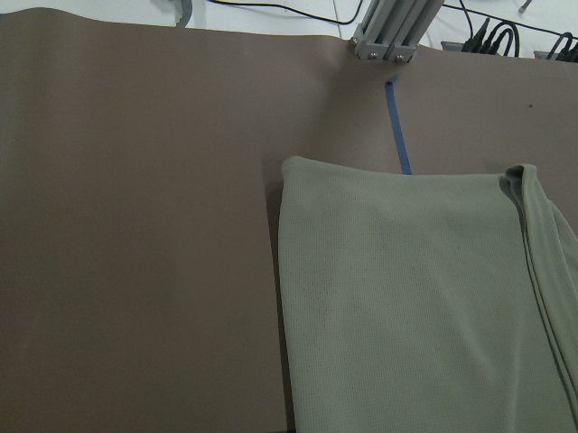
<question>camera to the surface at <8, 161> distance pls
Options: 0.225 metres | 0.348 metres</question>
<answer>0.348 metres</answer>
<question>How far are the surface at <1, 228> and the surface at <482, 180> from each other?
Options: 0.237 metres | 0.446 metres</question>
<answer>0.446 metres</answer>
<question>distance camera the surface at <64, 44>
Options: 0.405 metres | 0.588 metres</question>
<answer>0.405 metres</answer>
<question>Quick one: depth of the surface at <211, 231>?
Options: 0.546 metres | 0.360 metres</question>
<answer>0.360 metres</answer>
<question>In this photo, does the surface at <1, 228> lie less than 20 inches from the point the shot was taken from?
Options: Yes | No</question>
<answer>Yes</answer>
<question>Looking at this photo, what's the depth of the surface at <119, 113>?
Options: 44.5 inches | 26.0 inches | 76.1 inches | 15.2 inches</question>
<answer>15.2 inches</answer>
